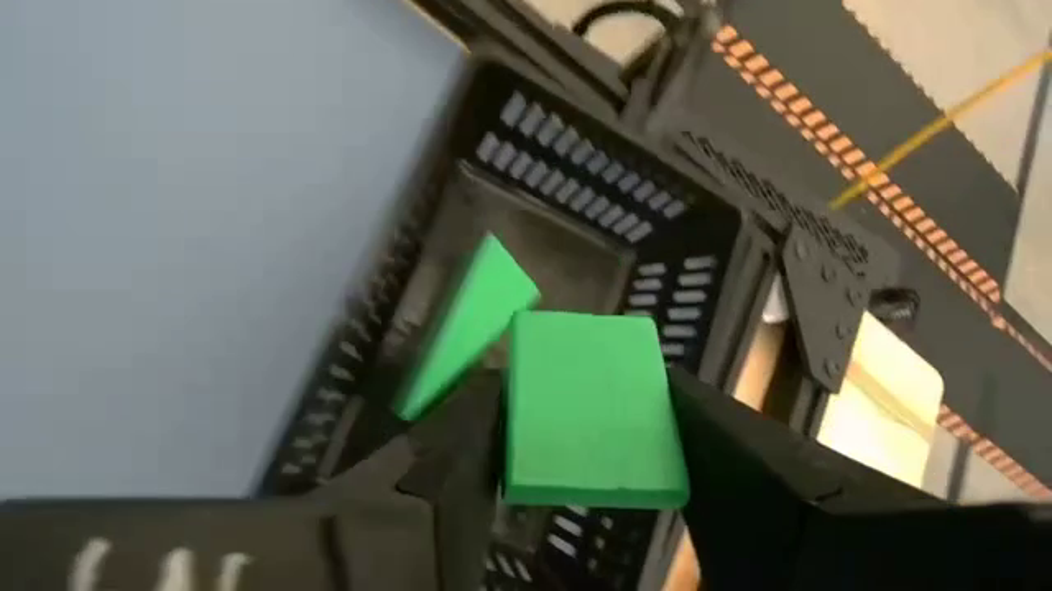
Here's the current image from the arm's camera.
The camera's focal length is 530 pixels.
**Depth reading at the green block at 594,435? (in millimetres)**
89

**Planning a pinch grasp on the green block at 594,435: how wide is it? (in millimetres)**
29

